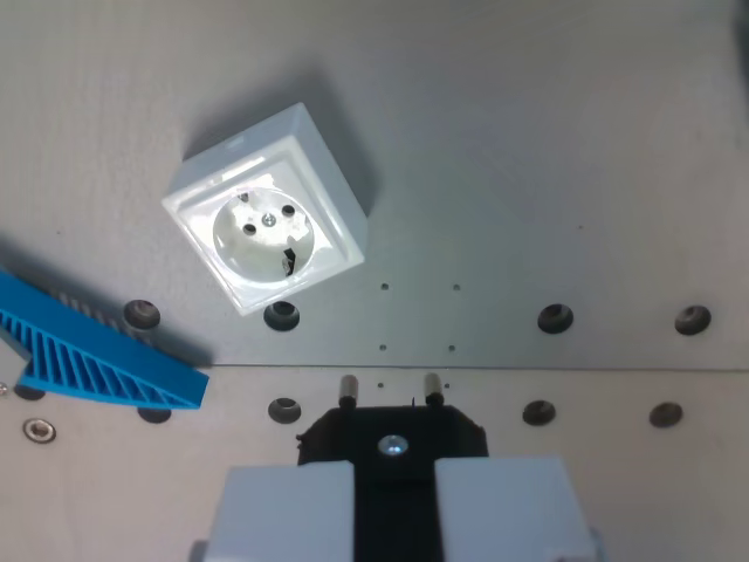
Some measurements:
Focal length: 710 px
Please report the distance between the lens and the grey metal work plate seen at <540, 152>. Answer: 32.0 centimeters
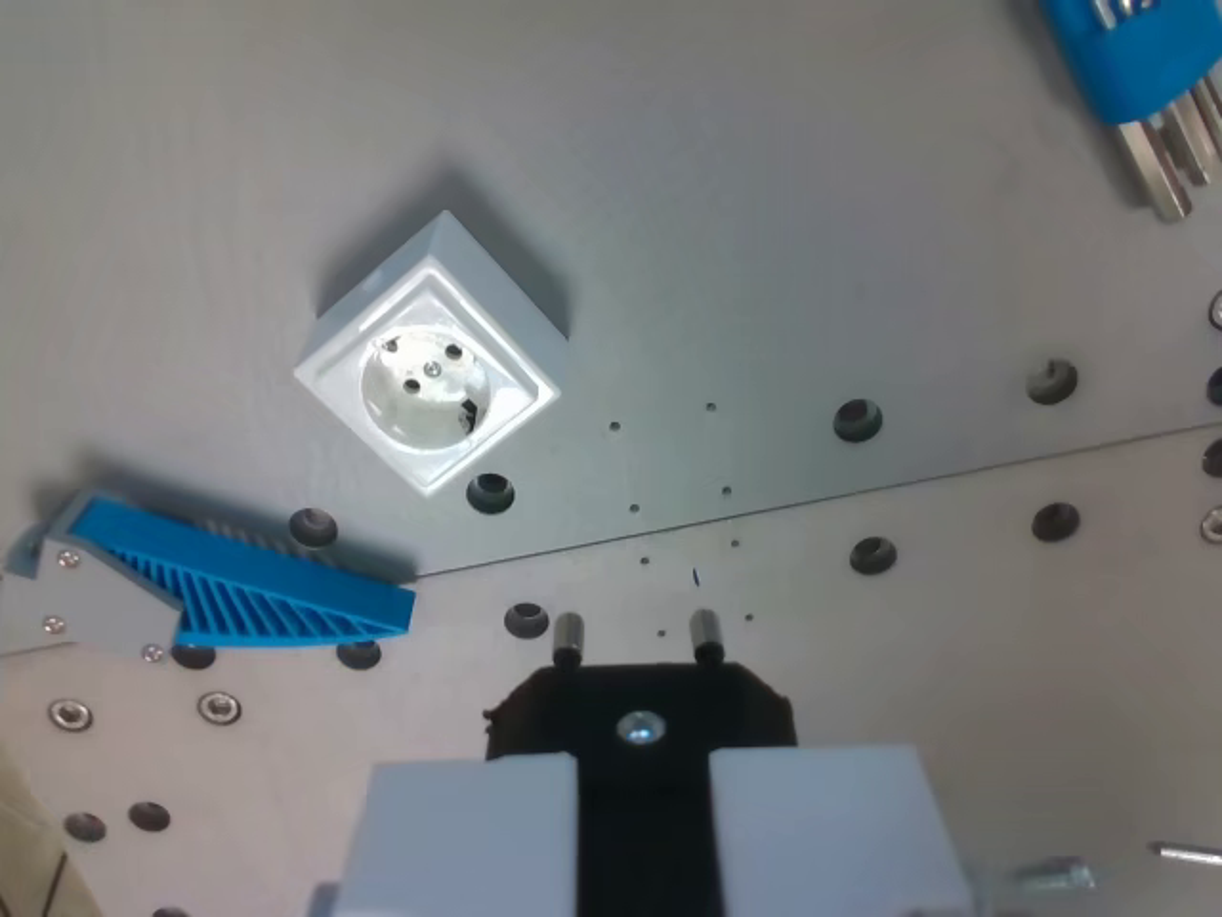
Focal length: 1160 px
Please report the distance between the lens and the square white plastic wall socket. Answer: 37.6 centimeters
